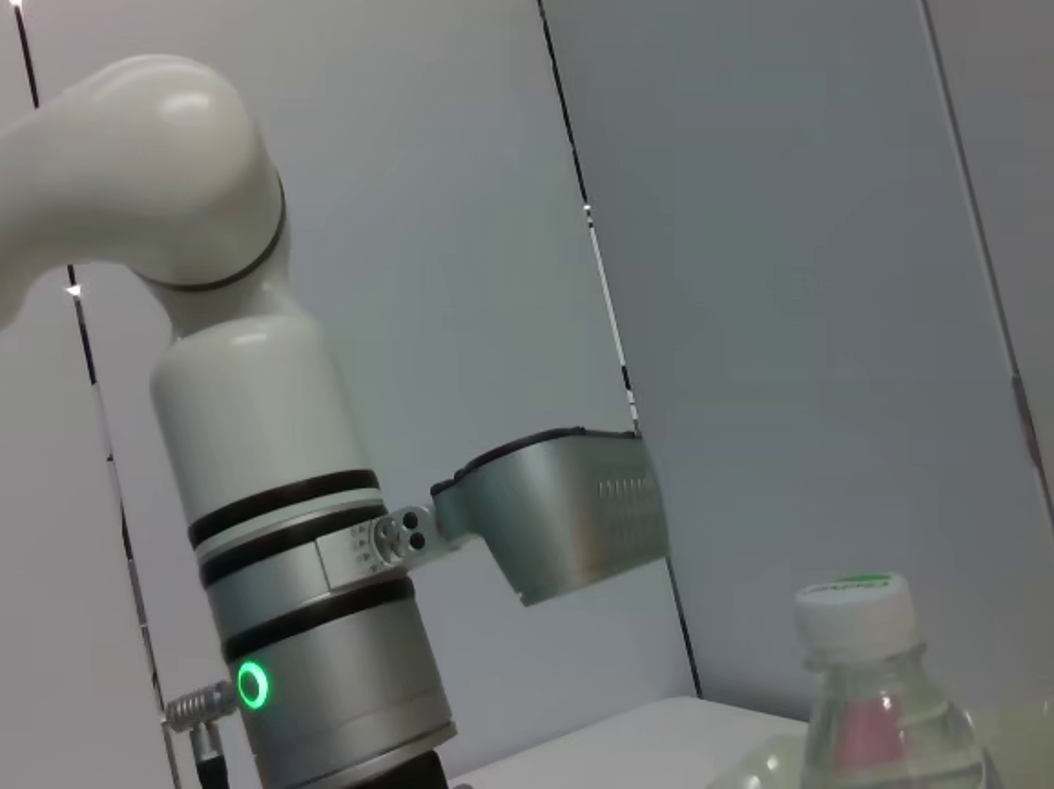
Would you mind estimating how wide the bottle cap is in m? Digits only. 0.030
Along the viewing direction, how far away is the bottle cap in m? Digits only. 0.296
